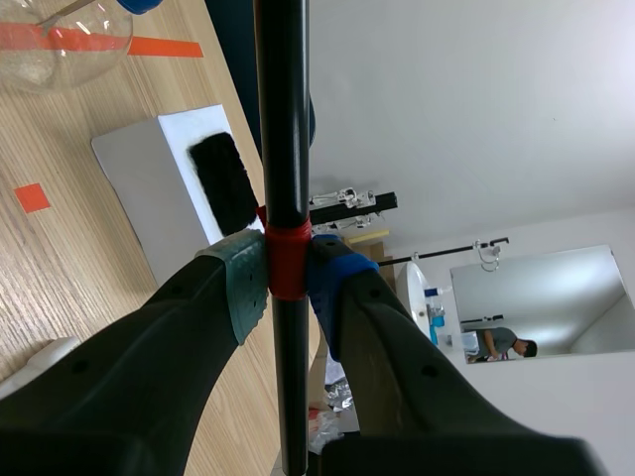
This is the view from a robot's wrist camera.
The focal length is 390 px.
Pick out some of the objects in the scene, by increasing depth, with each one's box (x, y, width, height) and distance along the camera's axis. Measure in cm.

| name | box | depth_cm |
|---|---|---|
| orange tape | [14, 183, 37, 30] | 28.3 |
| orange tape | [0, 23, 203, 35] | 30.9 |
| white box | [92, 105, 139, 181] | 33.5 |
| clear glass jar | [0, 0, 133, 92] | 34.9 |
| black brush | [189, 133, 69, 103] | 37.7 |
| clear plastic bag | [326, 378, 27, 35] | 223.0 |
| white sink | [396, 262, 34, 76] | 233.5 |
| mirror | [450, 246, 185, 117] | 253.6 |

